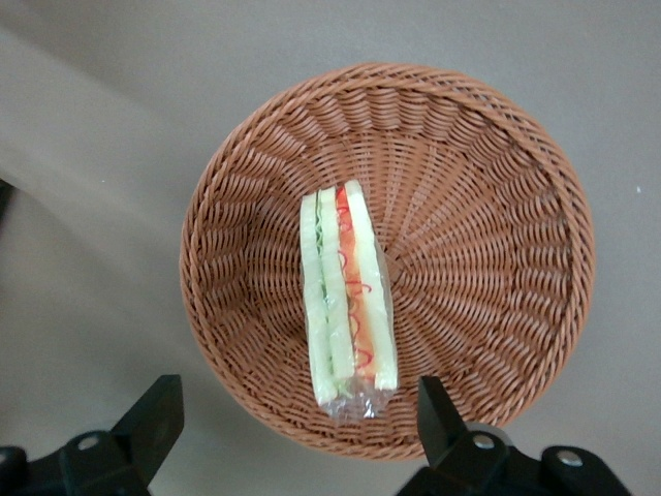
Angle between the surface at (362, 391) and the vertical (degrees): 82°
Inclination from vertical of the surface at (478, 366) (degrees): 37°
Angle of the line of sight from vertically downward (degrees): 13°
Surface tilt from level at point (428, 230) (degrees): 0°
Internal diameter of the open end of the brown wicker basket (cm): 27 cm
